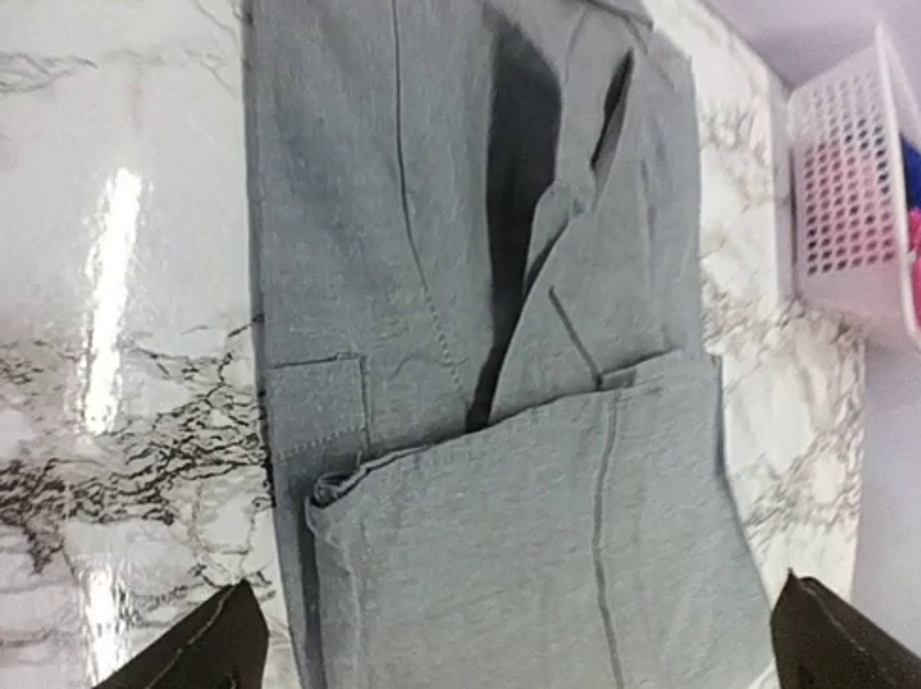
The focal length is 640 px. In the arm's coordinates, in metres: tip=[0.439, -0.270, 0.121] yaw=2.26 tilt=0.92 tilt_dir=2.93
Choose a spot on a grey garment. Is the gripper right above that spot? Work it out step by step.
Grey garment: at (515, 556)
Spot straight below the gripper: (244, 498)
Offset right in the image ≈ 0.099 m
Offset up in the image ≈ -0.035 m
Image right, in the arm's axes = (cos(yaw), sin(yaw)) = (cos(2.26), sin(2.26)) = (-0.636, 0.772)
Image up, in the arm's axes = (-sin(yaw), cos(yaw)) = (-0.772, -0.636)
Move = offset right * image right + offset up * image up = 0.099 * (-0.636, 0.772) + (-0.035) * (-0.772, -0.636) = (-0.036, 0.099) m
Goal = tip + move = (0.439, -0.270) + (-0.036, 0.099) = (0.403, -0.171) m
Length of the move = sqrt((-0.036)^2 + 0.099^2) = 0.105 m
Lined up (within 0.02 m)? 0.105 >= 0.02, so no
